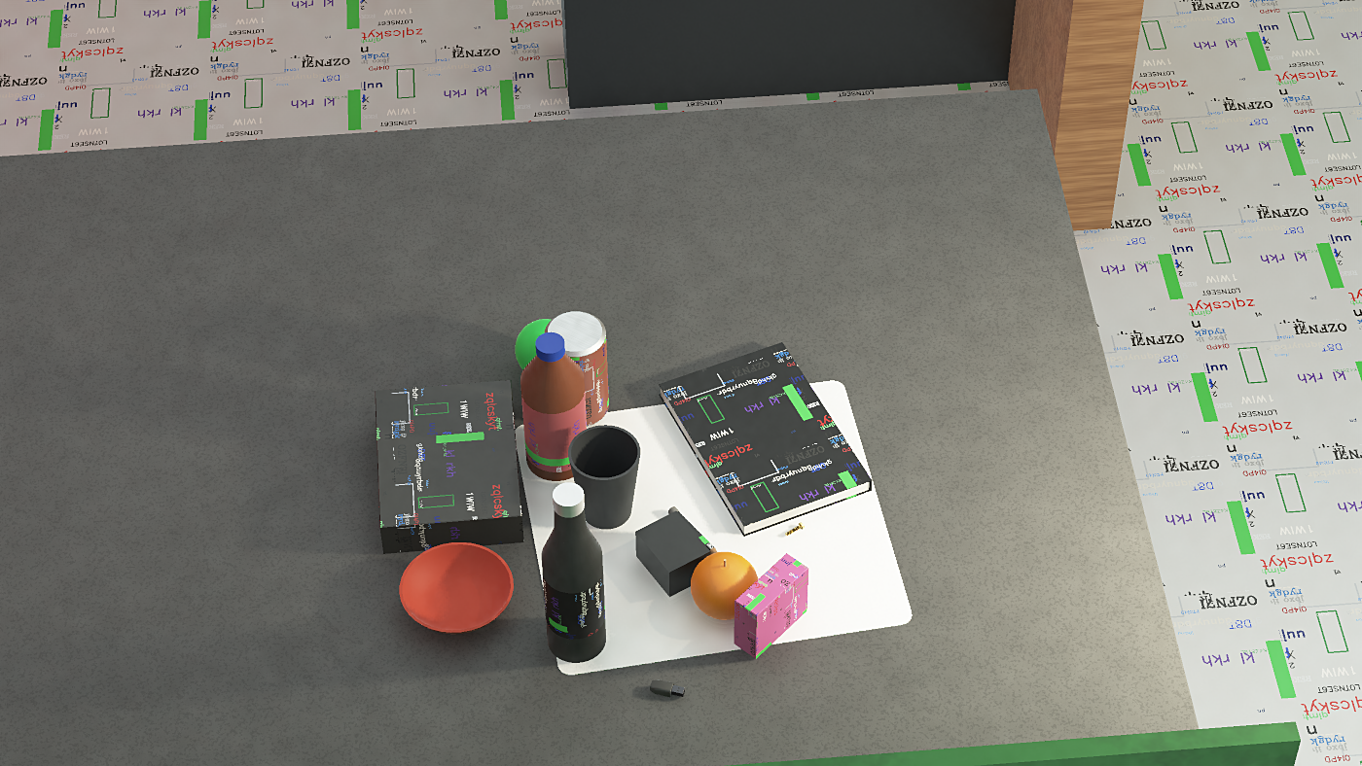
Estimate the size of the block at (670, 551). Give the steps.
True span ≈ 7.1 cm
Endpoints: (649, 524), (691, 576)
Span in pixels = √((691 - 649)² + (576 - 524)²) = 67 px
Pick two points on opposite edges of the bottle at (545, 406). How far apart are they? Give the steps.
True span ≈ 6.5 cm
Endpoints: (523, 408), (585, 405)
Span in pixels = √((585 - 523)² + (408 - 405)²) = 62 px
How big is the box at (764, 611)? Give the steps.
True span ≈ 10.1 cm
Endpoints: (735, 639), (807, 571)
Span in pixels = √((807 - 735)² + (639 - 571)²) = 99 px
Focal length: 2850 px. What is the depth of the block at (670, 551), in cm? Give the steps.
Depth = focal length × true span / span in pixels = 2850 × 7.1 / 67 = 302.0 cm
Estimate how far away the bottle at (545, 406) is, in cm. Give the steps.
Depth = focal length × true span / span in pixels = 2850 × 6.5 / 62 = 298.8 cm
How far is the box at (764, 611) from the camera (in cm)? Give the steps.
Depth = focal length × true span / span in pixels = 2850 × 10.1 / 99 = 290.8 cm
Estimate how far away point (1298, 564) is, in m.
4.090
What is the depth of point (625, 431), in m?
2.970
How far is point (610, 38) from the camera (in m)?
4.632
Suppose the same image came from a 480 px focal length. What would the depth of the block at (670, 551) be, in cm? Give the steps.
Depth = focal length × true span / span in pixels = 480 × 7.1 / 67 = 50.9 cm
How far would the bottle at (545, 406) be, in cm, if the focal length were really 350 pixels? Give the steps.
Depth = focal length × true span / span in pixels = 350 × 6.5 / 62 = 36.7 cm
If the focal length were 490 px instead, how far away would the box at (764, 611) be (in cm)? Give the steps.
Depth = focal length × true span / span in pixels = 490 × 10.1 / 99 = 50.0 cm
